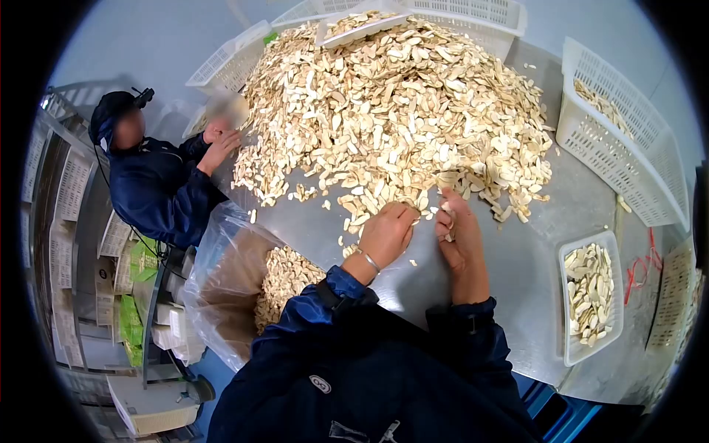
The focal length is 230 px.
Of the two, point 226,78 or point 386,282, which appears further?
point 226,78

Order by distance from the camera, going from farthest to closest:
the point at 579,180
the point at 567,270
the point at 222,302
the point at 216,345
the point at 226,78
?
the point at 226,78 → the point at 222,302 → the point at 216,345 → the point at 579,180 → the point at 567,270

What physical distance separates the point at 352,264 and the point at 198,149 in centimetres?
84.9

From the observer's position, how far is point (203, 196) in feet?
1.975

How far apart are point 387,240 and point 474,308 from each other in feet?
0.595

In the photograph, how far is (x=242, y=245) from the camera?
0.744 meters

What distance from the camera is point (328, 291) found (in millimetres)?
361

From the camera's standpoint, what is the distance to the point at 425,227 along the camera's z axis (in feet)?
1.455

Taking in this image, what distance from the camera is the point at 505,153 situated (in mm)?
389

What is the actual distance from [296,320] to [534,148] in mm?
591

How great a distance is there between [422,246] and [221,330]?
0.834 metres

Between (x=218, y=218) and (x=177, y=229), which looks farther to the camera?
(x=218, y=218)

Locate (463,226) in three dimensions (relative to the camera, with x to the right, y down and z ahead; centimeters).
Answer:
(15.1, 1.2, 33.1)

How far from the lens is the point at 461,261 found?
1.094ft

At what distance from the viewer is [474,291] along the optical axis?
318 mm

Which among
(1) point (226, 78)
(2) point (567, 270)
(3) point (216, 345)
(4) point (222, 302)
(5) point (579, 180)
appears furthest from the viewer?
(1) point (226, 78)

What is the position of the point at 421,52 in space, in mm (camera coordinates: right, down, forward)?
(109, -337, 356)

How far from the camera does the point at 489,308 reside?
0.977 ft

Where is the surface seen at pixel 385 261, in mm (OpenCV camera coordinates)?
(31, 72, 374)

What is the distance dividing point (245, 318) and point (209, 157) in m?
0.690

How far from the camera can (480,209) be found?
43.1 cm

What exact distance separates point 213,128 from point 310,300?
81.9 cm
